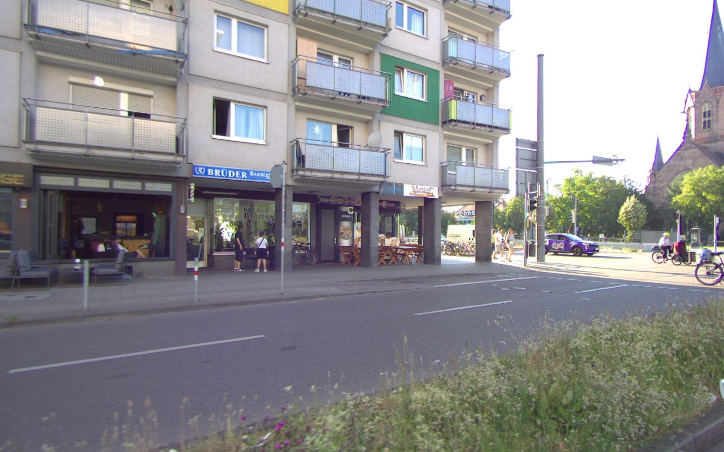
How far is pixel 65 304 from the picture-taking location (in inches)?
305

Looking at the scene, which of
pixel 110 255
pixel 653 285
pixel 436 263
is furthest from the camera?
pixel 436 263

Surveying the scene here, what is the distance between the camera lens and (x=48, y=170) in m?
10.8

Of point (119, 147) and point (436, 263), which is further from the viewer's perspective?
point (436, 263)

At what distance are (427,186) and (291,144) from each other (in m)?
6.72

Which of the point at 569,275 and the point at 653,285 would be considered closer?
the point at 653,285

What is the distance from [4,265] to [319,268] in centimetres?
864

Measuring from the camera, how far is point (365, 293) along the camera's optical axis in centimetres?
997

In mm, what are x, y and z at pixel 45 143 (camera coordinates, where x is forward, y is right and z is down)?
(10079, -8206, -2061)

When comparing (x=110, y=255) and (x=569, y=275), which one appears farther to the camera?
(x=569, y=275)

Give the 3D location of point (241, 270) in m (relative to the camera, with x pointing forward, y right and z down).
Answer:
(13.45, -4.21, 1.48)

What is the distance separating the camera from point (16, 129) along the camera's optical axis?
10240 millimetres

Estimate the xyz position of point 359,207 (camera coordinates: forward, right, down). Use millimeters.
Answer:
(16653, -118, -756)

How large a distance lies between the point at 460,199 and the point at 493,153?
3007 mm

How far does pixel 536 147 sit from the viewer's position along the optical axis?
2227 centimetres

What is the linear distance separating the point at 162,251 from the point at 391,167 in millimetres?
9323

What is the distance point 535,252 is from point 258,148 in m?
16.7

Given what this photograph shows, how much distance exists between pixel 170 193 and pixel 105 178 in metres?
1.74

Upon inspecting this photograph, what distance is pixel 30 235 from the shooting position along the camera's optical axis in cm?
1057

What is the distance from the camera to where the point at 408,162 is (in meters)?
17.1

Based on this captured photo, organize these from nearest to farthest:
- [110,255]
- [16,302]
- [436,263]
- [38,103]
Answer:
[16,302] < [38,103] < [110,255] < [436,263]

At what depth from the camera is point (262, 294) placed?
9196 mm

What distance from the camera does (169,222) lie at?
12.3 m
